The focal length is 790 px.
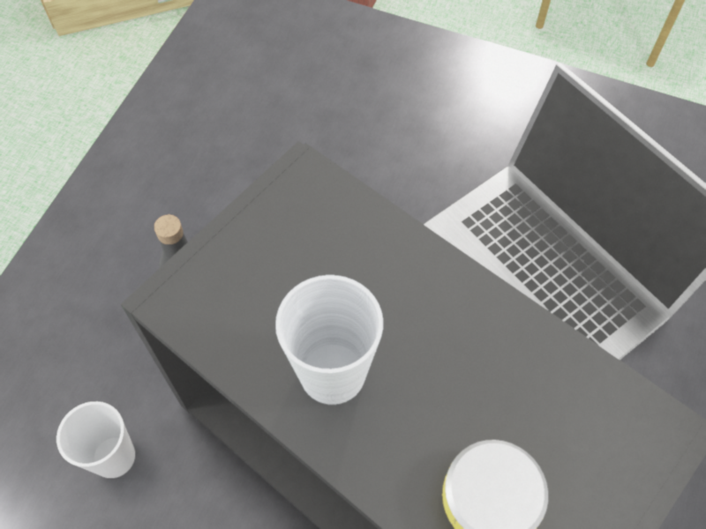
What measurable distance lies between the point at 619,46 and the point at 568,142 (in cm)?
170.0

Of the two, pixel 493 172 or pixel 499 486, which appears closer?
pixel 499 486

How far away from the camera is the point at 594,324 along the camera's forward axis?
1.093 m

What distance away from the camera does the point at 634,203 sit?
106.1cm

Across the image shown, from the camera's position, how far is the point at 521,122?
1278mm

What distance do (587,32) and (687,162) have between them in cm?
155.1

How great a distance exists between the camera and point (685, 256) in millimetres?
1034

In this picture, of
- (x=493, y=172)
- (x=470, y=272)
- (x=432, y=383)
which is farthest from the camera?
(x=493, y=172)

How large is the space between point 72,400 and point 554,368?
0.647m

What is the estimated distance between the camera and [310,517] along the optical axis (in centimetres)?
96.7

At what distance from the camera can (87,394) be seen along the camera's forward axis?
1.059 meters

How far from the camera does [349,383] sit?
668 mm

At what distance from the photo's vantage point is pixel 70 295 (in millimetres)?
1129

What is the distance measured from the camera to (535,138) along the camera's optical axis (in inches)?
45.40

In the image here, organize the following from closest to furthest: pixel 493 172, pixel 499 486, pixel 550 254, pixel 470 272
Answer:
pixel 499 486 → pixel 470 272 → pixel 550 254 → pixel 493 172

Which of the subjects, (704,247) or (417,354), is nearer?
(417,354)

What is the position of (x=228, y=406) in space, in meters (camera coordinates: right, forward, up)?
(-0.163, 1.034, -0.186)

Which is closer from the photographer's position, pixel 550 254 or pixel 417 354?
pixel 417 354

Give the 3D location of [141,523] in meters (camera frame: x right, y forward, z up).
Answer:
(-0.261, 0.979, -0.320)

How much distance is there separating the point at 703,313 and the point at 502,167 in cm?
36.2

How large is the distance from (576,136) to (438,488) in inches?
23.33

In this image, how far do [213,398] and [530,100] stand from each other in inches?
27.64

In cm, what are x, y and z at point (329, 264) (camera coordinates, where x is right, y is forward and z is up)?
(-2.4, 80.0, 0.0)
